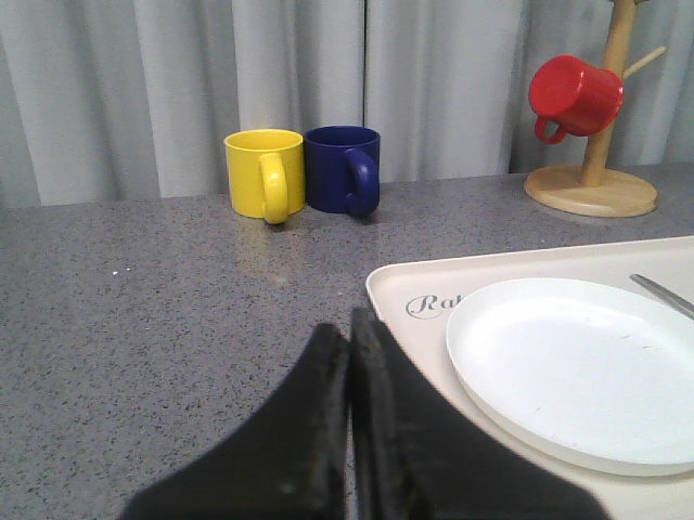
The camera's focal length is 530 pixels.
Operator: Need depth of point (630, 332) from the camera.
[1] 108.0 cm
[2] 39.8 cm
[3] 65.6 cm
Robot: [2]
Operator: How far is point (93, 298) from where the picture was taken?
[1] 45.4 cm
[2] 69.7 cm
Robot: [1]
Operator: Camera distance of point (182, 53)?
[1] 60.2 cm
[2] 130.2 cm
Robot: [1]
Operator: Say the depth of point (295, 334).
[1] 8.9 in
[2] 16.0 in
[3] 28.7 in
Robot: [2]
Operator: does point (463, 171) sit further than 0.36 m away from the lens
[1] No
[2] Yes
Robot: [2]
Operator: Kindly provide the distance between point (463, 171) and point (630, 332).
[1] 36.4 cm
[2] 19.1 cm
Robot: [1]
